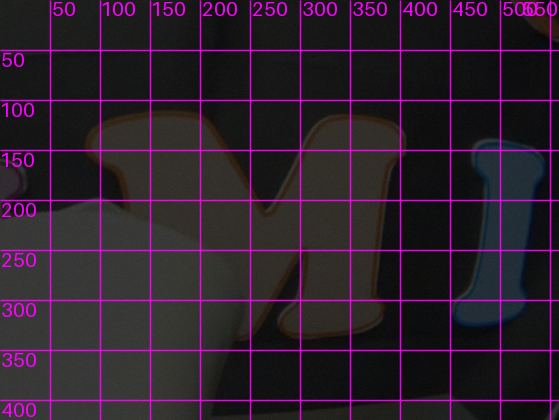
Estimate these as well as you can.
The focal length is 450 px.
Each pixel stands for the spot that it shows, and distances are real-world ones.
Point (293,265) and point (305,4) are 0.351 meters apart.
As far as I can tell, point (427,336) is 0.562 meters from the camera.
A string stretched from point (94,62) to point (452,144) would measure 0.423 meters.
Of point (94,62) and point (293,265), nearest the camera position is point (94,62).
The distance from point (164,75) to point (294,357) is 0.392 meters.
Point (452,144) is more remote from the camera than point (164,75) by 0.099 meters.
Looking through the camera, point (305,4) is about 0.474 meters away.
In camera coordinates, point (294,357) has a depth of 0.512 meters.
